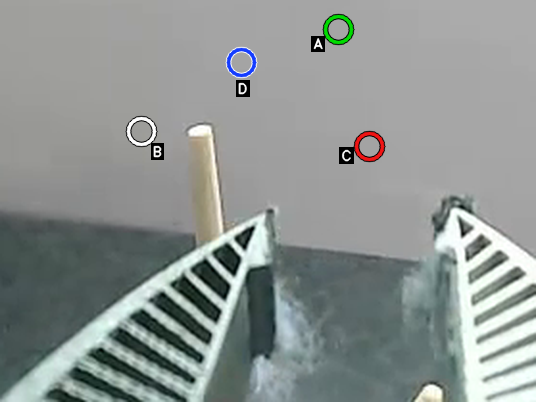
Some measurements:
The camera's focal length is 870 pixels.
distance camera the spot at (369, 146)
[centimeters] 44.7cm
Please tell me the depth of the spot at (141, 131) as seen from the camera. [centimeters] 42.8cm
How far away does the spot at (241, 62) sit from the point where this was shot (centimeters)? 39.9cm
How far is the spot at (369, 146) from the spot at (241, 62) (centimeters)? 8.9cm
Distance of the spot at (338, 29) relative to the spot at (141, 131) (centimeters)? 11.2cm
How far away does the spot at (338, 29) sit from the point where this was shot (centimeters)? 38.6cm
